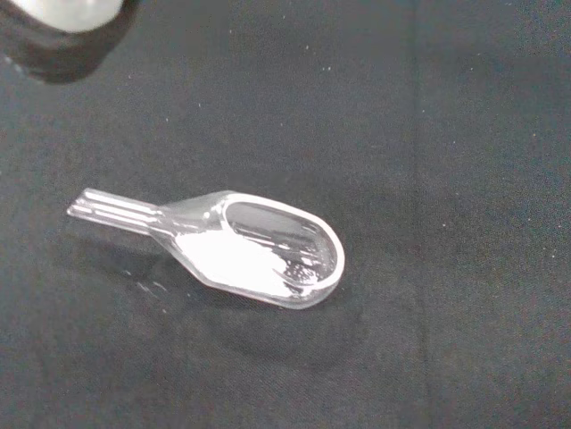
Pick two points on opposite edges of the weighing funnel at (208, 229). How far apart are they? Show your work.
True span ≈ 3.2 cm
Endpoints: (195, 277), (218, 193)
Span in pixels = √((218 - 195)² + (277 - 193)²) = 87 px
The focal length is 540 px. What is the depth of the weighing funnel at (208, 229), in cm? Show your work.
Distance = focal length × true span / span in pixels = 540 × 3.2 / 87 = 19.9 cm
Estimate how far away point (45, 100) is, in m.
0.272
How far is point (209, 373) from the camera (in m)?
0.181
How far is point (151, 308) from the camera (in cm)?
19.6
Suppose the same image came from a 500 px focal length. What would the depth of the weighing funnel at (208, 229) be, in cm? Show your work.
Distance = focal length × true span / span in pixels = 500 × 3.2 / 87 = 18.4 cm
